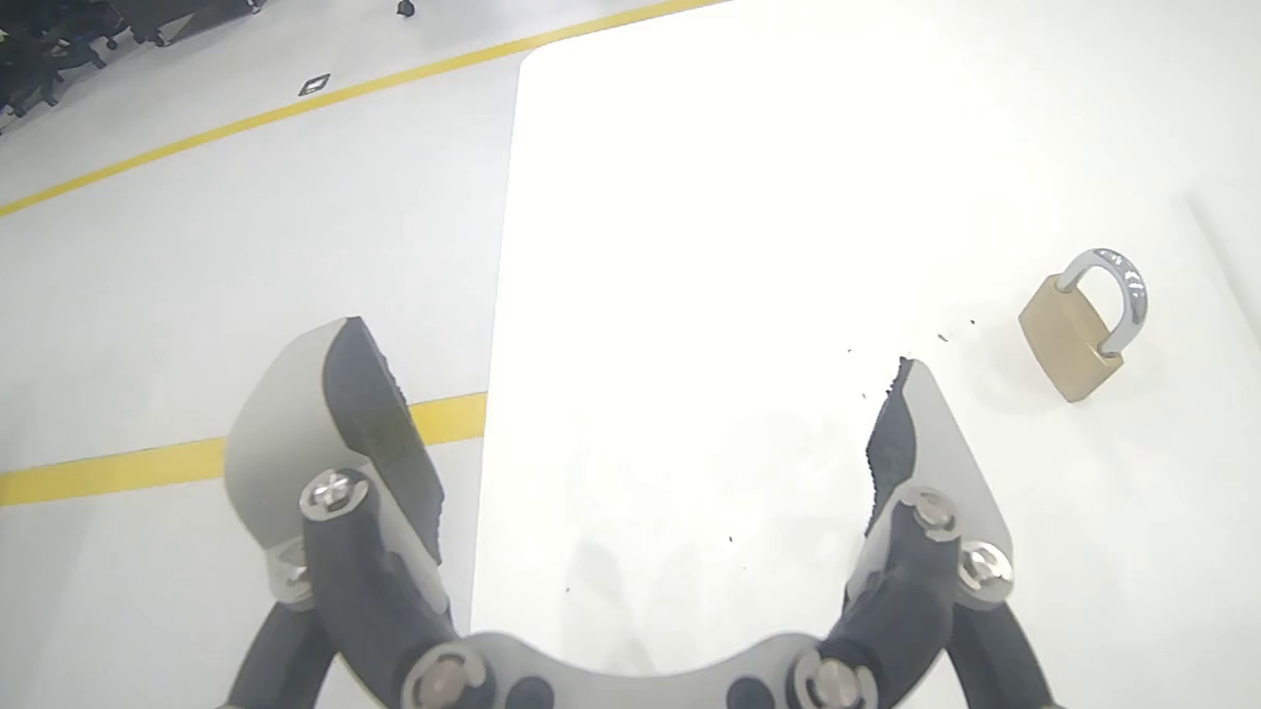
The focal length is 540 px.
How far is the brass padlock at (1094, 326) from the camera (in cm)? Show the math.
True size ≈ 4.5 cm
Endpoints: (1050, 275), (1122, 358)
Size in pixels = sqrt((1122 - 1050)^2 + (358 - 275)^2) = 110 px
Depth = focal length * true size / size in pixels = 540 * 4.5 / 110 = 22.1 cm
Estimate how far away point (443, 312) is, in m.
1.30
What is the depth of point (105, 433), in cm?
131.8
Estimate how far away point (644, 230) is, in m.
0.31
